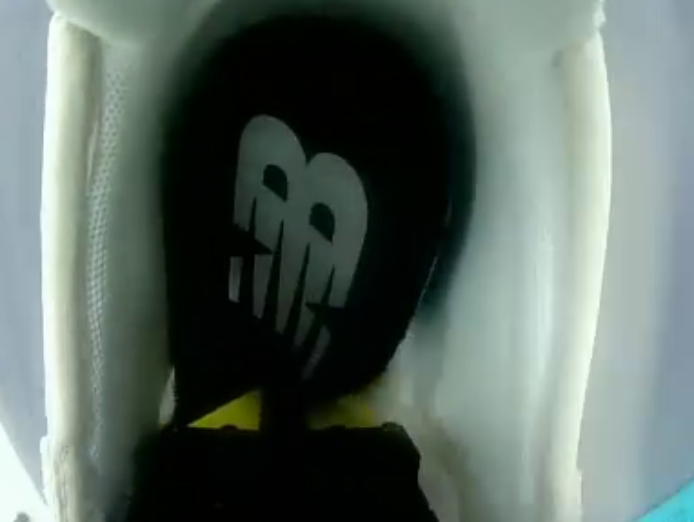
Q: What is the depth value of the surface at column 11, row 188 in millimeters? No need to be exact. Tell me briefly.
A: It's about 108 mm away.
Q: what is distance of the surface at column 37, row 384 to the camera
[millimeters] No need to be exact. Tell me briefly.
A: Somewhere near 127 mm.
Q: Measure the straight-line distance from the surface at column 37, row 310 to the surface at column 37, row 384. [millimeters] No need to be exact. Tell me briefly.
A: Roughly 40 mm.
Q: Can you tell how far the surface at column 26, row 71 is from the camera in millimeters? No need to be exact. Tell me briefly.
A: About 99 mm from the camera.
Q: How far off is the surface at column 37, row 310 from whoever took this picture in millimeters? No need to be exact. Tell me briefly.
A: The surface at column 37, row 310 sits about 120 mm away.
